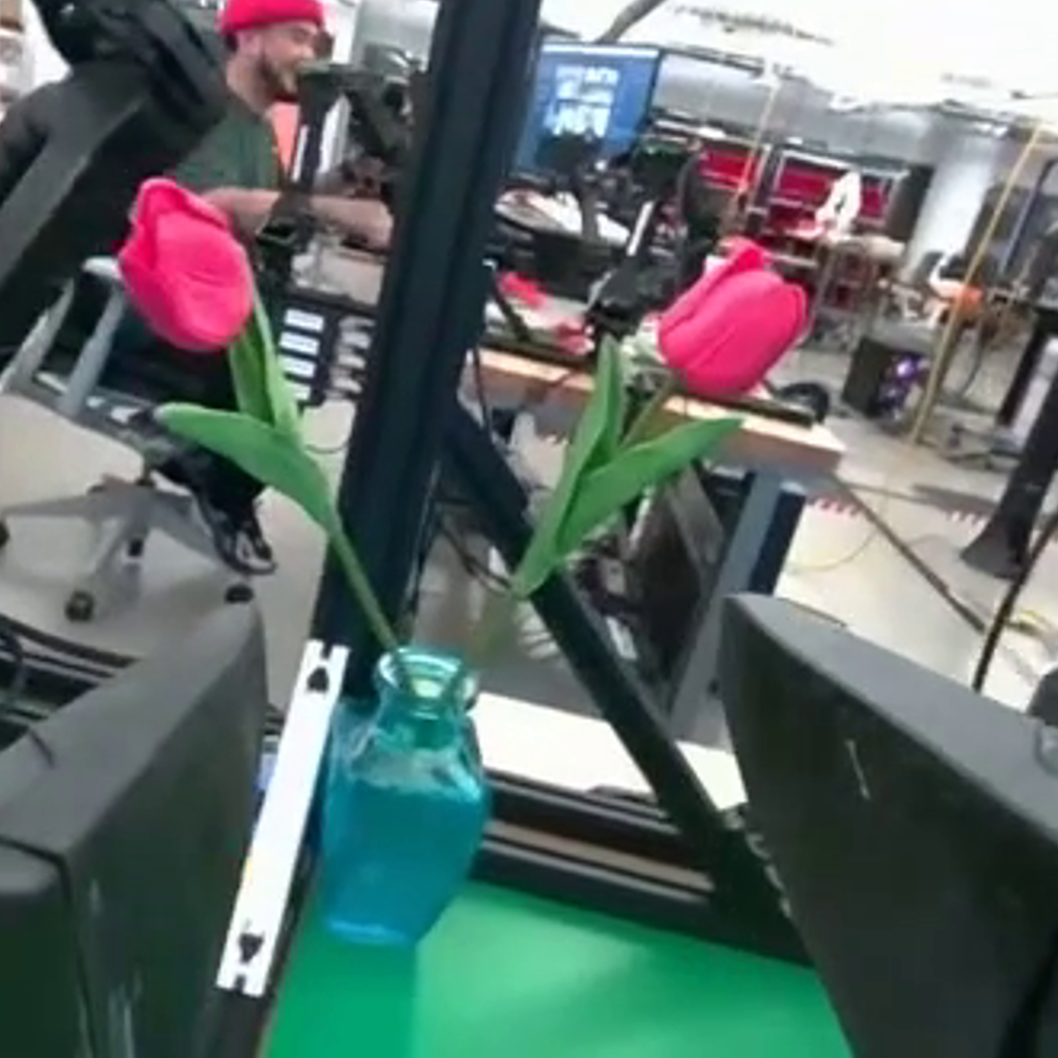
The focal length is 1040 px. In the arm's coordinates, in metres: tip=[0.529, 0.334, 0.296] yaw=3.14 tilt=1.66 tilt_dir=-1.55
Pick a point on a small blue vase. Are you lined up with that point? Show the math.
Small blue vase: at (404, 787)
Going straight down, the gripper lands: below the image
Error right in the image ≈ 0.037 m
Error up in the image ≈ 0.287 m
Image right, in the arm's axes = (cos(yaw), sin(yaw)) = (cos(3.14), sin(3.14)) = (-1.000, 0.002)
Image up, in the arm's axes = (-sin(yaw), cos(yaw)) = (-0.002, -1.000)
Move = error right × image right + error up × image up = 0.037 × (-1.000, 0.002) + 0.287 × (-0.002, -1.000) = (-0.038, -0.287) m
Goal = tip + move = (0.529, 0.334) + (-0.038, -0.287) = (0.491, 0.047) m
Distance to move = √((-0.038)² + (-0.287)²) = 0.290 m
Lined up (within 0.02 m)? 0.290 ≥ 0.02, so no
